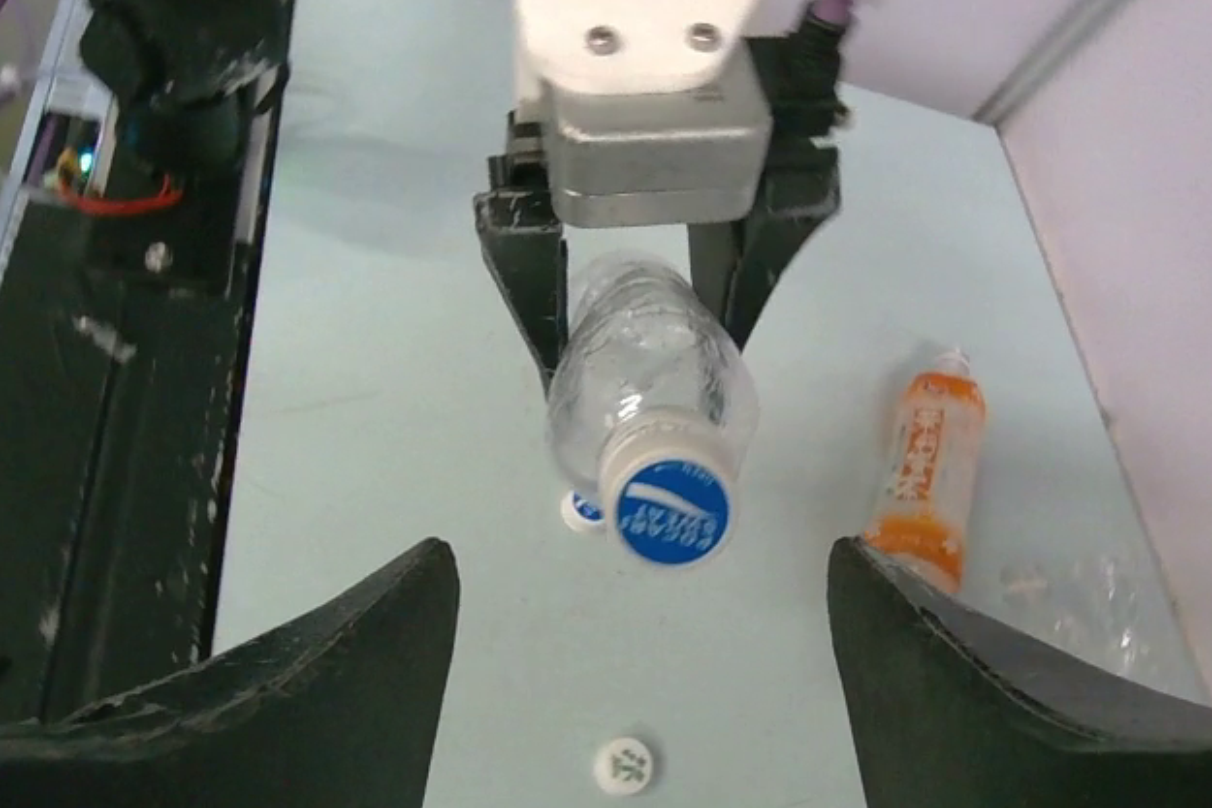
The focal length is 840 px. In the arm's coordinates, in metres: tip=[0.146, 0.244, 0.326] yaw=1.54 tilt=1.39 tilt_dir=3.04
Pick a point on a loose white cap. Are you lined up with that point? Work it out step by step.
Loose white cap: at (625, 766)
Going straight down, the gripper lands at: (410, 773)
Gap right in the image: about 0.112 m
Gap up in the image: about 0.007 m
Image right, in the arm's axes = (cos(yaw), sin(yaw)) = (cos(1.54), sin(1.54)) = (0.031, 1.000)
Image up, in the arm's axes = (-sin(yaw), cos(yaw)) = (-1.000, 0.031)
Move = gap right * image right + gap up * image up = 0.112 * (0.031, 1.000) + 0.007 * (-1.000, 0.031) = (-0.004, 0.112) m
New position = tip + move = (0.146, 0.244) + (-0.004, 0.112) = (0.142, 0.356) m
Distance to move = sqrt((-0.004)^2 + 0.112^2) = 0.112 m
Lined up (within 0.02 m)? 0.112 >= 0.02, so no
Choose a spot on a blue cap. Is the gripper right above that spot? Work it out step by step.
Blue cap: at (671, 508)
Going straight down, the gripper lands at: (410, 773)
Gap right in the image: about 0.015 m
Gap up in the image: about 0.019 m
Image right, in the arm's axes = (cos(yaw), sin(yaw)) = (cos(1.54), sin(1.54)) = (0.031, 1.000)
Image up, in the arm's axes = (-sin(yaw), cos(yaw)) = (-1.000, 0.031)
Move = gap right * image right + gap up * image up = 0.015 * (0.031, 1.000) + 0.019 * (-1.000, 0.031) = (-0.019, 0.016) m
New position = tip + move = (0.146, 0.244) + (-0.019, 0.016) = (0.127, 0.260) m
Distance to move = sqrt((-0.019)^2 + 0.016^2) = 0.025 m
Lined up (within 0.02 m)? 0.025 >= 0.02, so no
